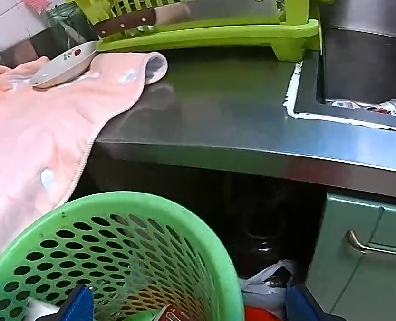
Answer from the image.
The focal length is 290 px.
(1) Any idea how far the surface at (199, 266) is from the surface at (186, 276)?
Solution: 6.6cm
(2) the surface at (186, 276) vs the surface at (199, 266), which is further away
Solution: the surface at (186, 276)
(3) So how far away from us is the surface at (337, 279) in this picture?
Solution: 33.7cm
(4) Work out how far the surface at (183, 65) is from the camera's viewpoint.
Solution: 47.0cm
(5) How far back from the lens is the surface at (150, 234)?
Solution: 30.0cm
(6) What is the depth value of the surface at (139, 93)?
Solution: 38.5cm
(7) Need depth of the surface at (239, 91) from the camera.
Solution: 36.0cm
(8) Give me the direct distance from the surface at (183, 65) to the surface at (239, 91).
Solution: 15.1cm
